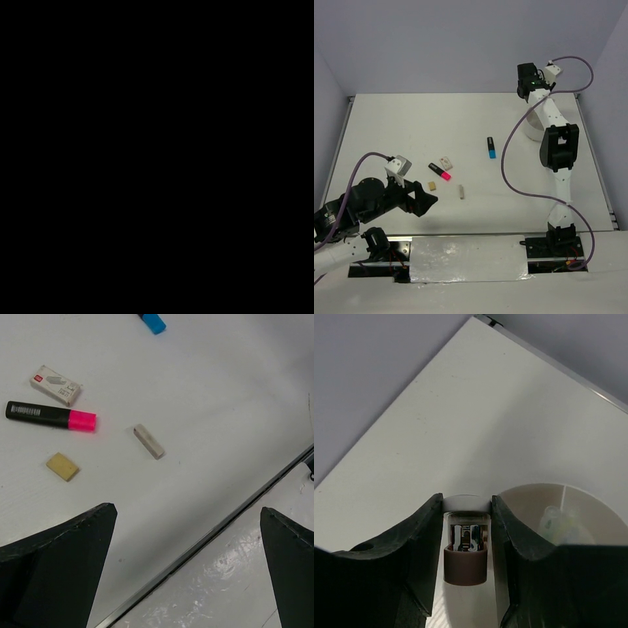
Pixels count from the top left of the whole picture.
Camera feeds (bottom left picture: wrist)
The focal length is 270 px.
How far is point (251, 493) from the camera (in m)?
0.442
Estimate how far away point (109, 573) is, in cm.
33.7
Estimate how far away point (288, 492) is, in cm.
46.3
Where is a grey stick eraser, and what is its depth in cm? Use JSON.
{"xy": [147, 442], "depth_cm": 38.1}
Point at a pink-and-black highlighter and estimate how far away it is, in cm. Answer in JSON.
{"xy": [51, 417], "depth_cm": 34.1}
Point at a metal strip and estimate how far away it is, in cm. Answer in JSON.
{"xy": [252, 498], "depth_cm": 44.3}
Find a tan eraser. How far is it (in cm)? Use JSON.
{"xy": [62, 467], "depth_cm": 33.6}
